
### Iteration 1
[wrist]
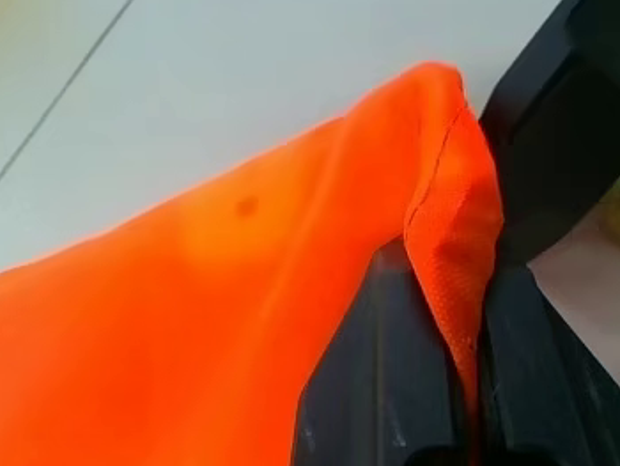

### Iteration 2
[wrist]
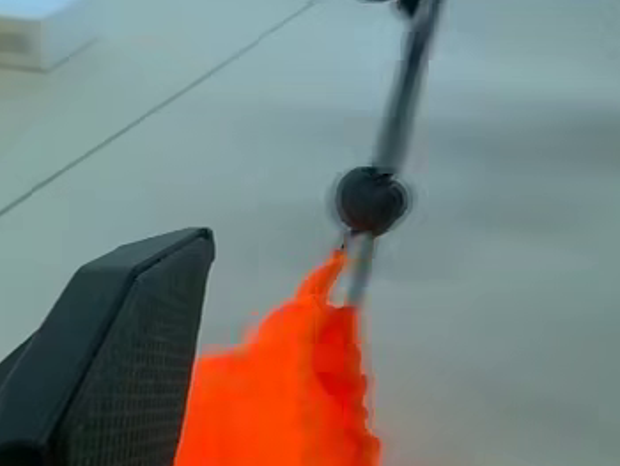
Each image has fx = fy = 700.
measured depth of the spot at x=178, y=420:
91 millimetres
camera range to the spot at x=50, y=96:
430 millimetres
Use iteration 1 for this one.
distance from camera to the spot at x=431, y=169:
85 millimetres
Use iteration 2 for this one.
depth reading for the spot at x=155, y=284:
82 millimetres
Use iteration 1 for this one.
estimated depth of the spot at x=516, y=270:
75 millimetres
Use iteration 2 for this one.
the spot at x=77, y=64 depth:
470 millimetres
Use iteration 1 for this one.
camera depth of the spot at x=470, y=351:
69 millimetres
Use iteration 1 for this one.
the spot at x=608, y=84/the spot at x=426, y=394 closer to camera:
the spot at x=426, y=394
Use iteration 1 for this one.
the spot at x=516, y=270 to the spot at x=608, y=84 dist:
53 millimetres
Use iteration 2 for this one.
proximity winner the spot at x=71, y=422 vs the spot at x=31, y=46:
the spot at x=71, y=422
